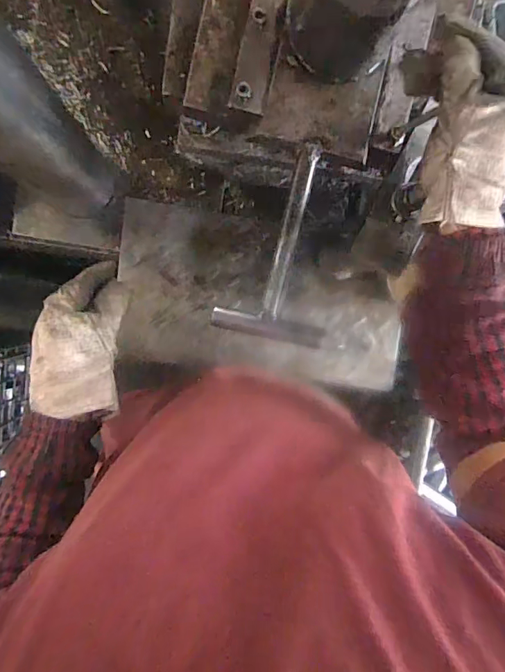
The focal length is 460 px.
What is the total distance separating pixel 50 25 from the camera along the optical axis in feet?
2.372

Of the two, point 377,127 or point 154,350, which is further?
point 154,350

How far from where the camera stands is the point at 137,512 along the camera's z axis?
1.008 feet

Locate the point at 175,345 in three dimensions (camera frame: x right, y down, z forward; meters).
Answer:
(-0.128, 0.015, 0.752)

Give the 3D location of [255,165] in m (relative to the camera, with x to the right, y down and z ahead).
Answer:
(0.005, -0.273, 0.731)

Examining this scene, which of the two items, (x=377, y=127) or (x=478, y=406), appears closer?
(x=478, y=406)

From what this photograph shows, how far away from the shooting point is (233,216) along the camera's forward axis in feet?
2.371

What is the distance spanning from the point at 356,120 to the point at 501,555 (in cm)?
44.8

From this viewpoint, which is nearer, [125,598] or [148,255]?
[125,598]

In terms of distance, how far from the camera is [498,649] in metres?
0.224

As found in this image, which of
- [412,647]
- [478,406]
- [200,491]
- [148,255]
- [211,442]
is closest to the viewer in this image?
[412,647]

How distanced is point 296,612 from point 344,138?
0.467m

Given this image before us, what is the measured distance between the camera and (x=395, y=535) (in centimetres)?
27.5

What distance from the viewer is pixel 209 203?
2.446ft

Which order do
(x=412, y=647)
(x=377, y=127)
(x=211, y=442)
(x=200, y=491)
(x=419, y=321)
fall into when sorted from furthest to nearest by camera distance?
(x=377, y=127), (x=419, y=321), (x=211, y=442), (x=200, y=491), (x=412, y=647)

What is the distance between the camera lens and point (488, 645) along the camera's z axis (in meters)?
0.225

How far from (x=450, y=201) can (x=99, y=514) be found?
380 mm

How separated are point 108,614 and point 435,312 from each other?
369mm

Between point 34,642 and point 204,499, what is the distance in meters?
0.119

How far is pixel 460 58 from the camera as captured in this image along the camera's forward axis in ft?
1.202

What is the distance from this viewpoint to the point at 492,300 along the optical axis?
41.4 centimetres

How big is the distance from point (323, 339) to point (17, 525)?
504 millimetres

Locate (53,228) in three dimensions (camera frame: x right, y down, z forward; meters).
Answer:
(-0.323, -0.174, 0.742)
